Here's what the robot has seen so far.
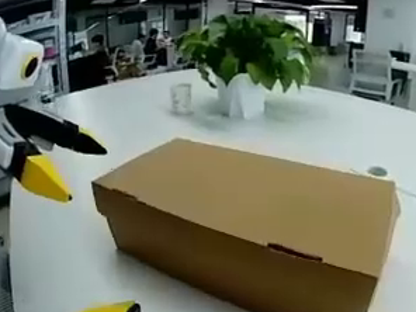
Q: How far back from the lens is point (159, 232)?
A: Roughly 28.0 cm from the viewpoint.
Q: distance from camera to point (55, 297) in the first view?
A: 28.1 cm, roughly.
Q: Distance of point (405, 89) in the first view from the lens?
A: 279.7 cm, roughly.
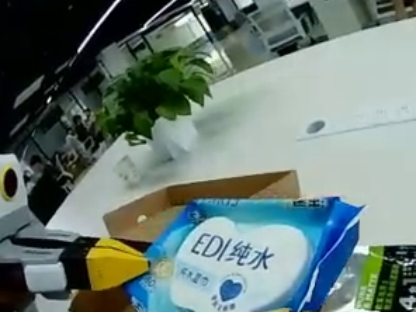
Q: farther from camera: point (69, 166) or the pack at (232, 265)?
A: Point (69, 166) is more distant.
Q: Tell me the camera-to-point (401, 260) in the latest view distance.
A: Around 23.0 cm.
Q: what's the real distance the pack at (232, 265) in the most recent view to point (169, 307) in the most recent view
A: About 5.3 cm.
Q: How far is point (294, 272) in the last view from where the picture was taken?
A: 13.4 cm, roughly.
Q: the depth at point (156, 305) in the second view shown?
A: Approximately 17.9 cm.
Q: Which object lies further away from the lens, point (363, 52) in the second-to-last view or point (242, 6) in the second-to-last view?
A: That would be point (242, 6) in the second-to-last view.
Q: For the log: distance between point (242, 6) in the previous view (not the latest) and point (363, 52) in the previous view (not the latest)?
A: Around 395.8 cm.
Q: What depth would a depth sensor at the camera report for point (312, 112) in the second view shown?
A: Approximately 58.5 cm.
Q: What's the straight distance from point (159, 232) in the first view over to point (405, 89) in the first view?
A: My estimate is 349.4 cm.
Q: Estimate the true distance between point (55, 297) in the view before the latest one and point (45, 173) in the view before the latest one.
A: I get 15.6 cm.
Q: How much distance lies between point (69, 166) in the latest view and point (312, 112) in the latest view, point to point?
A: I get 573.9 cm.
